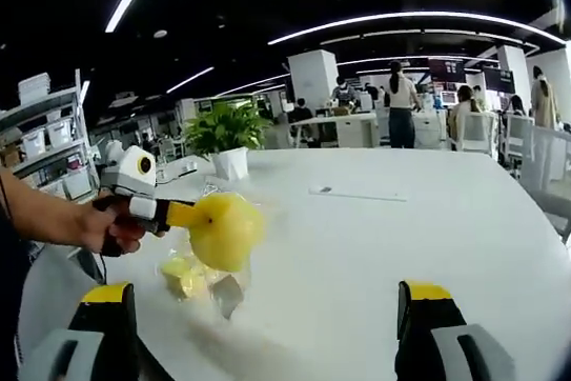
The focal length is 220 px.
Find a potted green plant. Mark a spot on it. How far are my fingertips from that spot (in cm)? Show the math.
Where the fingertips would meet: pixel (284, 279), depth ≈ 12.8 cm
Potted green plant: pixel (226, 135), depth ≈ 86.3 cm
Ahead = object depth - fingertip depth = 86.3 - 12.8 = 73.5 cm
Right of the fingertips ≈ -17.0 cm
Down from the fingertips ≈ -27.2 cm
Distance = √(ahead² + right² + down²) = √(73.5² + (-17.0)² + (-27.2)²) = 80.2 cm
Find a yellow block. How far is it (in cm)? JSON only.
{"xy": [224, 231], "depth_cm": 20.7}
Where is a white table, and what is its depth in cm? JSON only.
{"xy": [402, 245], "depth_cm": 34.4}
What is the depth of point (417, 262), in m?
0.291
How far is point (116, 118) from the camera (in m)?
4.819
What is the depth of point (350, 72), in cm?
556.2
